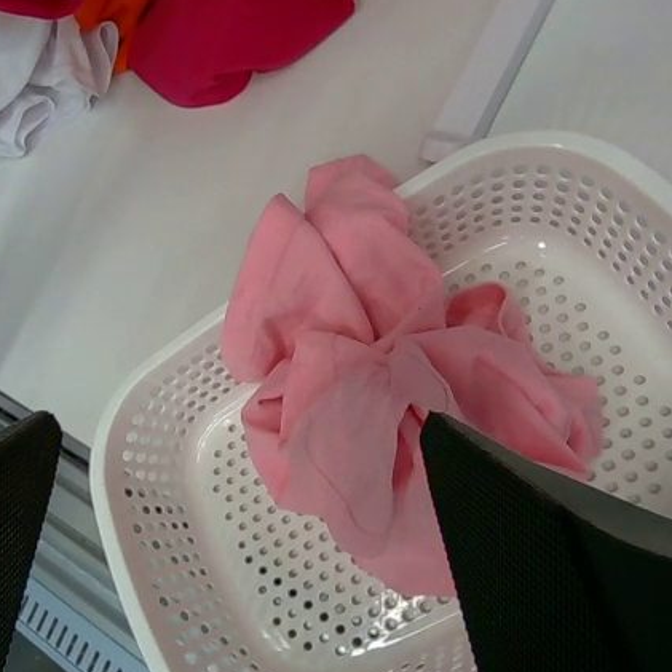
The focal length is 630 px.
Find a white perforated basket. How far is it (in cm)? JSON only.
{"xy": [262, 631], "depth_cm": 39.7}
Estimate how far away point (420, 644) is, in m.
0.35
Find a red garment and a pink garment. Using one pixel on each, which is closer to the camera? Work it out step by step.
Red garment: pixel (219, 24), depth ≈ 47.5 cm
Pink garment: pixel (351, 339), depth ≈ 34.0 cm
Compare the depths: 34.0 < 47.5
Answer: pink garment
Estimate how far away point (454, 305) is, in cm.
36.9
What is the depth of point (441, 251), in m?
0.40
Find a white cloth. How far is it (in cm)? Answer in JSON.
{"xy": [42, 69], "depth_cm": 55.0}
